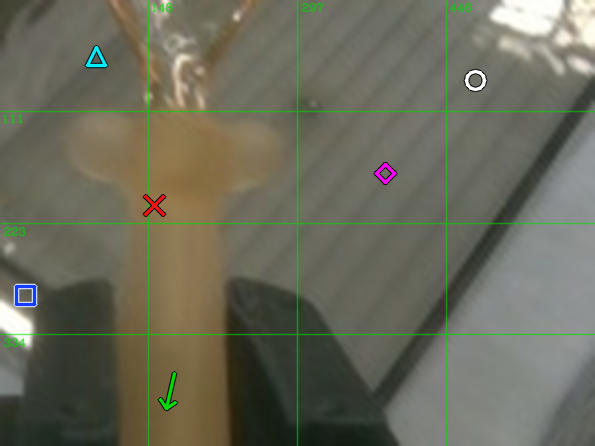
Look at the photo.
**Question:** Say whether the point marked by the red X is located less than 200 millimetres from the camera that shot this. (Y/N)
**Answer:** Y

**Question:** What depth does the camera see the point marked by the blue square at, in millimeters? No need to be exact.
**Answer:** approx. 170 millimetres

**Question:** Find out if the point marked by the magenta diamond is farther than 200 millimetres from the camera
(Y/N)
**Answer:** Y

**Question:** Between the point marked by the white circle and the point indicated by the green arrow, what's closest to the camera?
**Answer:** the point indicated by the green arrow

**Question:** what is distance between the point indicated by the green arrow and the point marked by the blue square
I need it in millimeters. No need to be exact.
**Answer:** approx. 99 millimetres

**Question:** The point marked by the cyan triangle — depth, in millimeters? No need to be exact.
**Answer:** approx. 301 millimetres

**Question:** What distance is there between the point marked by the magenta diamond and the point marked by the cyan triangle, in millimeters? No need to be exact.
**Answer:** approx. 109 millimetres

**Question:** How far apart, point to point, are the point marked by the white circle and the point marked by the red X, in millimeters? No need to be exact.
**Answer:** approx. 239 millimetres

